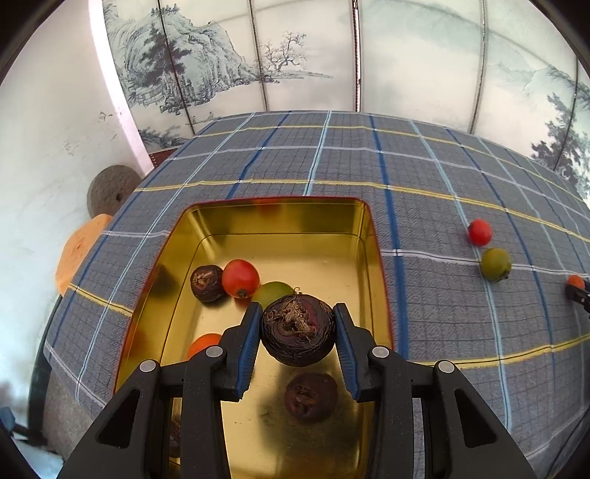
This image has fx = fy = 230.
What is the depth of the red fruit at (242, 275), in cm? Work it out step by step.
True span ≈ 3.1 cm
Edge pixels: (229, 294), (251, 263)
Apparent span = √((251 − 229)² + (294 − 263)²) = 38 px
Depth = focal length × true span ÷ apparent span = 230 × 3.1 ÷ 38 = 18.8 cm
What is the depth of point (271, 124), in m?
0.46
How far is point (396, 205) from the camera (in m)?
0.25
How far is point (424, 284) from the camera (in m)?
0.18
